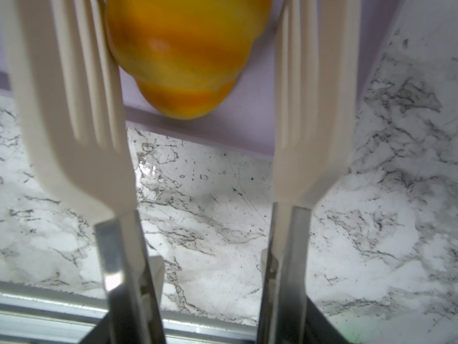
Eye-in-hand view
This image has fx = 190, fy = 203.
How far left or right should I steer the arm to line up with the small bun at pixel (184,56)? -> Roughly 1 cm left.
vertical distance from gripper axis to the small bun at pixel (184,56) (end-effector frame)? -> Approximately 9 cm up.
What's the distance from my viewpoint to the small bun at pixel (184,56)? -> It's about 7 cm away.
